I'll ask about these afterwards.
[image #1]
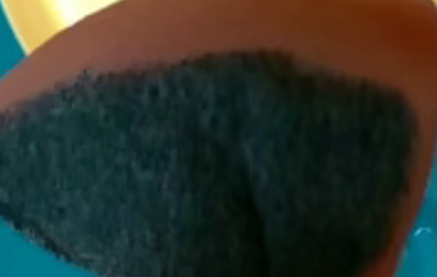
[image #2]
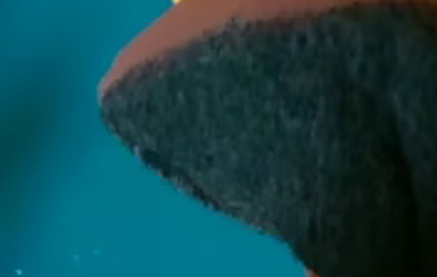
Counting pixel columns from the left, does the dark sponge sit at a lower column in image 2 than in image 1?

no

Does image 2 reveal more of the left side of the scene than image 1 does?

yes

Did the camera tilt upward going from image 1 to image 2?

no

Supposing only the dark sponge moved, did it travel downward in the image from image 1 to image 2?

no

